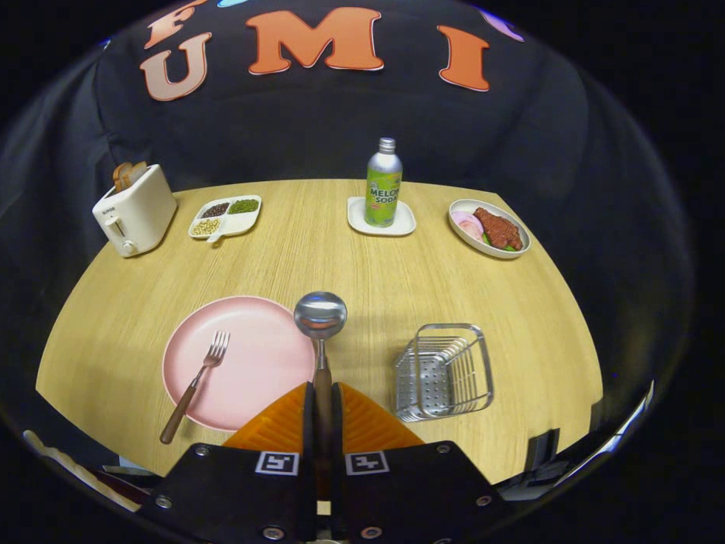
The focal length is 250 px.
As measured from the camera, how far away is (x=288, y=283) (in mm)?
368

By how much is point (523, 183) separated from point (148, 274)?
109.2 centimetres

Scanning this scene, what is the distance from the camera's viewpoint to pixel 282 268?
389mm

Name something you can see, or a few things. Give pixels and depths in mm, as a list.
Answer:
- pale wood-grain table (302, 250): 424 mm

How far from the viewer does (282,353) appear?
0.916ft

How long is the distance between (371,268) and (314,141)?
47.6cm

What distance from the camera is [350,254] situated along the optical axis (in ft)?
1.393

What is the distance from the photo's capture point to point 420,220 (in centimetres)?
51.3

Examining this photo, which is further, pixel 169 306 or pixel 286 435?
pixel 169 306

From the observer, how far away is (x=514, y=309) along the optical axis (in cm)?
36.0

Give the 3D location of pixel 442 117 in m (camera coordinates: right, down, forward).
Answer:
(0.242, -0.484, 0.544)

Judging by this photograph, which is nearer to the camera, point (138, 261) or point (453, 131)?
point (138, 261)

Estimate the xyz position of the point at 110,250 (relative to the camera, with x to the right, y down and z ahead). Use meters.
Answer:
(-0.622, -0.076, 0.393)

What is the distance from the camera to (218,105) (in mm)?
469

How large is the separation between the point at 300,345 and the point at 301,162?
1.994 feet

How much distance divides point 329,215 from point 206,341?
360 mm

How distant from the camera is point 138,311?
0.963ft

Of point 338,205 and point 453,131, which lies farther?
point 453,131
